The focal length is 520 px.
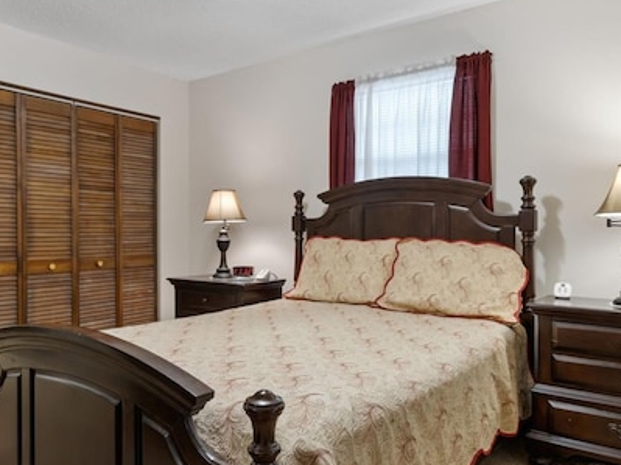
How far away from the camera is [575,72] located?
2.95 meters

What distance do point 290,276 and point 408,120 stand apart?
1.46 m

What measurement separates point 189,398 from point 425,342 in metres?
1.17

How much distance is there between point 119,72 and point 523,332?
138 inches

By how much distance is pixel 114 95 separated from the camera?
4.12 meters

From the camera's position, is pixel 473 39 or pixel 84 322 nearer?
pixel 473 39

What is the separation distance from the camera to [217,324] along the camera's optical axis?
2417 mm

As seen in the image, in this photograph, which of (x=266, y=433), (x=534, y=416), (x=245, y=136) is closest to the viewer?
(x=266, y=433)

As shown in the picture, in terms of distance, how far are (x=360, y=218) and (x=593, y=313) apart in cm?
148

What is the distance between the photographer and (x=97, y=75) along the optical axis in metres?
3.98

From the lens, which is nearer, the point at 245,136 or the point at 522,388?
the point at 522,388

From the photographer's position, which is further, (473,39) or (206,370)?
(473,39)

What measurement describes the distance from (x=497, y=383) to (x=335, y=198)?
171 cm

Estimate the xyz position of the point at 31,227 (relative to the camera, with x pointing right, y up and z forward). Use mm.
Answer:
(-1972, 33, 3586)

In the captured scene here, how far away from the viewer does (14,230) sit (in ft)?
11.4

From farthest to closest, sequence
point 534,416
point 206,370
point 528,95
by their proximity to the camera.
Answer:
1. point 528,95
2. point 534,416
3. point 206,370

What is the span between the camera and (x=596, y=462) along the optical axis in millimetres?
2574

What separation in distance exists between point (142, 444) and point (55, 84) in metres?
3.18

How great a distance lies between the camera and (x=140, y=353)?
4.52 feet

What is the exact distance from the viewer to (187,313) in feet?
12.6

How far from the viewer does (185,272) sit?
4722 mm

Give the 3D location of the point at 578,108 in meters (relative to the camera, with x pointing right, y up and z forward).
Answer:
(1.45, 0.68, 2.94)

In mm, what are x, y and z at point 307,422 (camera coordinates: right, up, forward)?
(-9, -460, 1264)
